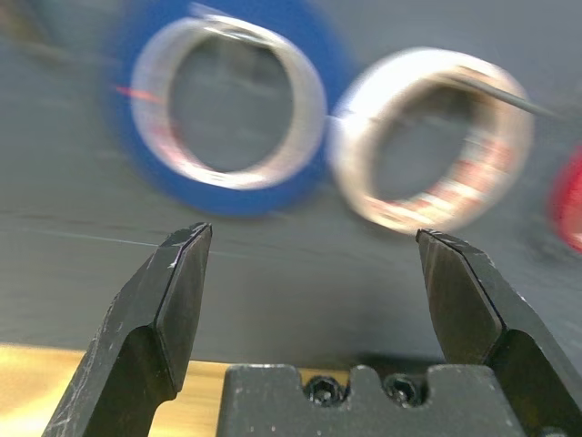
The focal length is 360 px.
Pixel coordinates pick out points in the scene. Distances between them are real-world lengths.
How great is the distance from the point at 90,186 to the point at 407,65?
18.3 centimetres

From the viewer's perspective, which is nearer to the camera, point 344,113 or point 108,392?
point 108,392

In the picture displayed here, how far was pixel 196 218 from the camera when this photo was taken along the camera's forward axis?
224 mm

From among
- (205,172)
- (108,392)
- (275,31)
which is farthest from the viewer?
(205,172)

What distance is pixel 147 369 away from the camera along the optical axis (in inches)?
3.23

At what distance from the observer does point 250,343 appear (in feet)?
0.957

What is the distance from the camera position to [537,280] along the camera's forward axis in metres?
0.259

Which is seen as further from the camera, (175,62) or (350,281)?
(350,281)

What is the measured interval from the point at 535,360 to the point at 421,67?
0.128 m

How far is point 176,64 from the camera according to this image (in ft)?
0.551

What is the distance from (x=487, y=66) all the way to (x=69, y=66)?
0.654 ft

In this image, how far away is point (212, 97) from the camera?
0.178 meters

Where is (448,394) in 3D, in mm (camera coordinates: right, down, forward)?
(26, 28, 57)

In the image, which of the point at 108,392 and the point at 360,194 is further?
the point at 360,194

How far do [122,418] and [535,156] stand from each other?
0.234 m

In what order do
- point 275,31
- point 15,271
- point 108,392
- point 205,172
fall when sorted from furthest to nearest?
point 15,271 → point 205,172 → point 275,31 → point 108,392

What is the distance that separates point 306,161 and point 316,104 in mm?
30

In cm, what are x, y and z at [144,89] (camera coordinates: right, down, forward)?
(-6.5, -5.9, 16.8)

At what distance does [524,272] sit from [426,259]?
187 mm

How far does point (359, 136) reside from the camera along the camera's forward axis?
16.8 cm

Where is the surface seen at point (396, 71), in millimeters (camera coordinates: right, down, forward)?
(49, -64, 160)

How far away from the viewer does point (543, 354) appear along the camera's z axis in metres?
0.069

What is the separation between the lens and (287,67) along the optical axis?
0.169 metres
